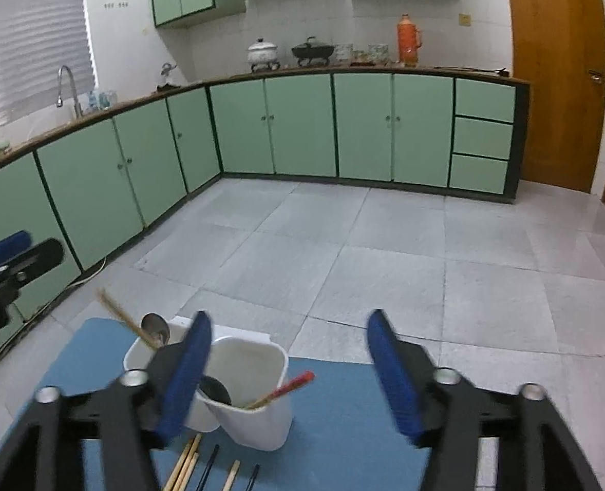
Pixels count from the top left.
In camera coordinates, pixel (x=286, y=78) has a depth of 180.6cm.
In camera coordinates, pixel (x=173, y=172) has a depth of 188.7cm.
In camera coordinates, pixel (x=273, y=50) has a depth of 196.3cm.
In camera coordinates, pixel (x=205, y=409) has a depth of 27.0cm.
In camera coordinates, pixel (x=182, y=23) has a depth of 202.9cm.
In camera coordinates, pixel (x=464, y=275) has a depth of 122.6cm.
